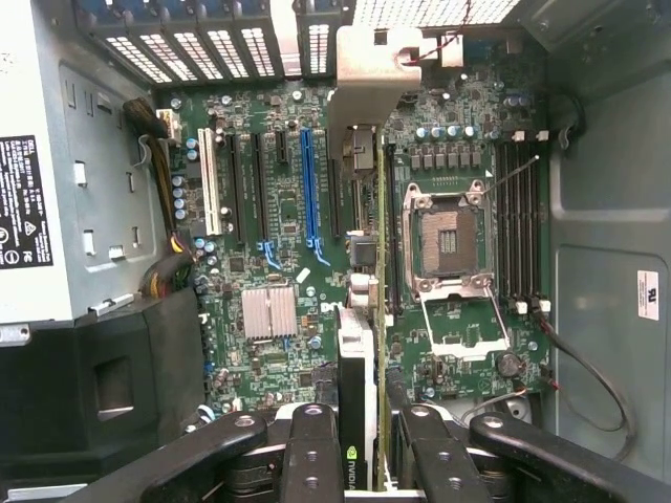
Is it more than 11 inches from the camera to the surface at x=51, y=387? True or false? false
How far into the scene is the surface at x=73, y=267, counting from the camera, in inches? 8.5 inches
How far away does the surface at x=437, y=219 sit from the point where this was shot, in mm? 355 millimetres
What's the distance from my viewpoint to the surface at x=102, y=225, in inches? 9.8 inches
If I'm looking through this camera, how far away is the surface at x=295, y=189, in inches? 13.8 inches
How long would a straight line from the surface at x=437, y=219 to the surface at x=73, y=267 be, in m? 0.268 metres
